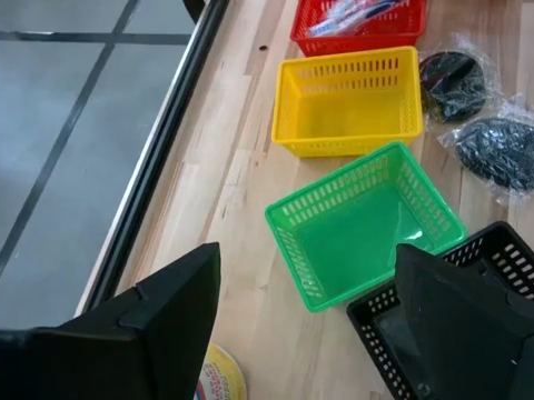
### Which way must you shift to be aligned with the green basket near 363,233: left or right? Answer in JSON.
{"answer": "right"}

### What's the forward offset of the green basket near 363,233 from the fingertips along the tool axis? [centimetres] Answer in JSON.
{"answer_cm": 25.0}

